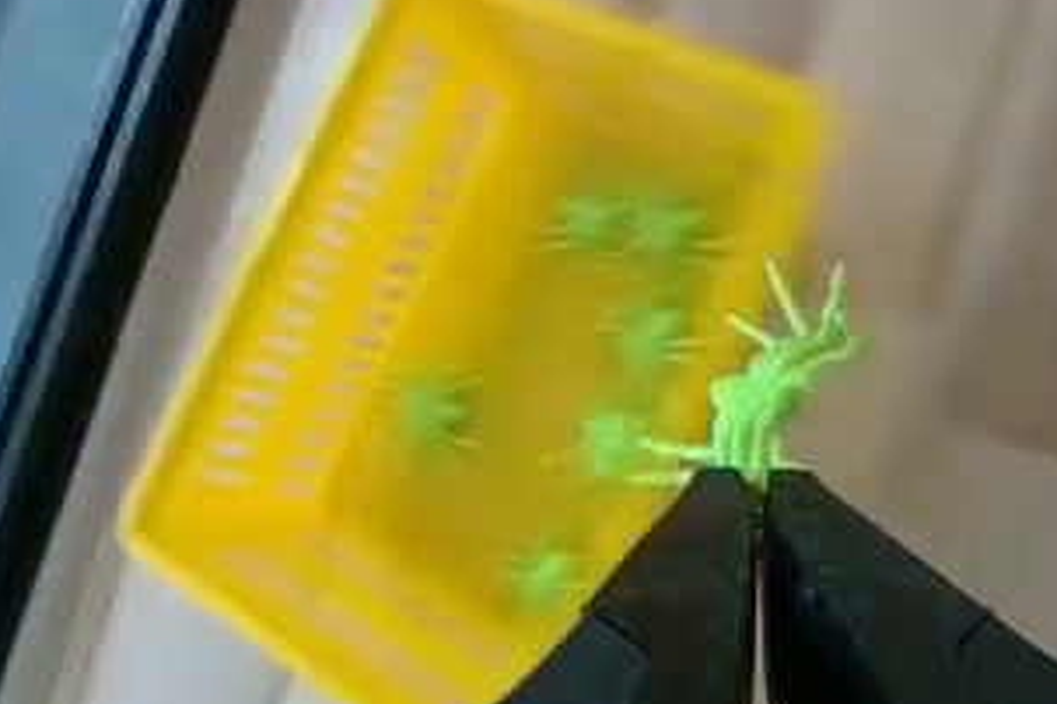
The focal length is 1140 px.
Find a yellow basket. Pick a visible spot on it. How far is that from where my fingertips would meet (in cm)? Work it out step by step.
Where the fingertips would meet: pixel (763, 529), depth ~ 11.0 cm
Yellow basket: pixel (554, 183), depth ~ 29.7 cm
Forward = object depth - fingertip depth = 29.7 - 11.0 = 18.7 cm
Right of the fingertips ~ -3.7 cm
Down from the fingertips ~ -5.8 cm
Distance = sqrt(forward**2 + right**2 + down**2) = sqrt(18.7**2 + (-3.7)**2 + (-5.8)**2) = 19.9 cm
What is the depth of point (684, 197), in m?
0.283
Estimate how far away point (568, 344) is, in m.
0.288
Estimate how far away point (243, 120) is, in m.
0.342
